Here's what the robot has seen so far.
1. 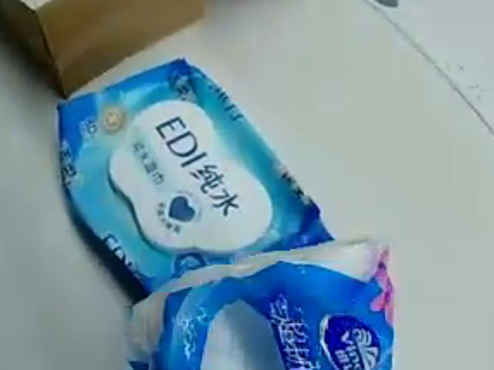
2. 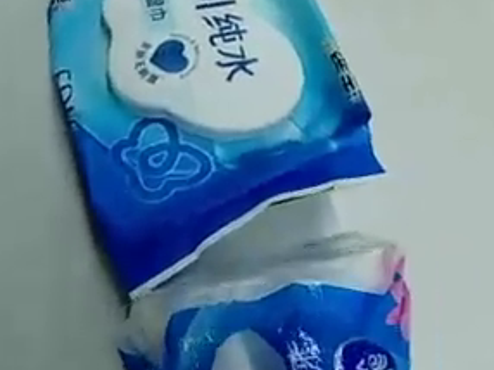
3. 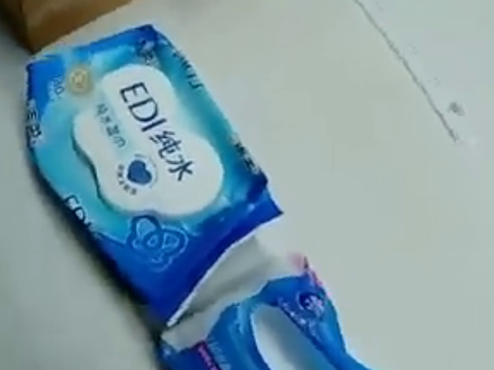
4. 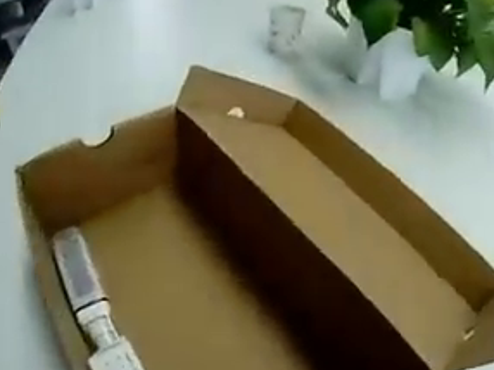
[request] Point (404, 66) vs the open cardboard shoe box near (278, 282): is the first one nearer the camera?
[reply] No.
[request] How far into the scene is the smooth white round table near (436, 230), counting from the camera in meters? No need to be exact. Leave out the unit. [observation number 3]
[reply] 0.30
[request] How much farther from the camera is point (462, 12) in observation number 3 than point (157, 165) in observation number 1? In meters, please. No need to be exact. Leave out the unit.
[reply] 0.29
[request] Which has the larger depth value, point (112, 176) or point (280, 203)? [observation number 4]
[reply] point (112, 176)
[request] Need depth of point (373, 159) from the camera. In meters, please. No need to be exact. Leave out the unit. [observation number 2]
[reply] 0.12
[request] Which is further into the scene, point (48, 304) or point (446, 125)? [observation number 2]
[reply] point (446, 125)
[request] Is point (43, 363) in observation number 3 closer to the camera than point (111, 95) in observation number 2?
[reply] No.
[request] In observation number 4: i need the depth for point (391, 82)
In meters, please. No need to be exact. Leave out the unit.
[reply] 0.55
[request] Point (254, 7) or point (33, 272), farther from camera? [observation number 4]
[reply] point (254, 7)
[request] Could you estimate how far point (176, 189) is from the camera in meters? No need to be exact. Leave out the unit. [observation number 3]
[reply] 0.21
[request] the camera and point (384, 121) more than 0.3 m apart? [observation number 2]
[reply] No.
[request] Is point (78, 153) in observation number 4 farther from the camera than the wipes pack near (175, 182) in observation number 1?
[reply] Yes.
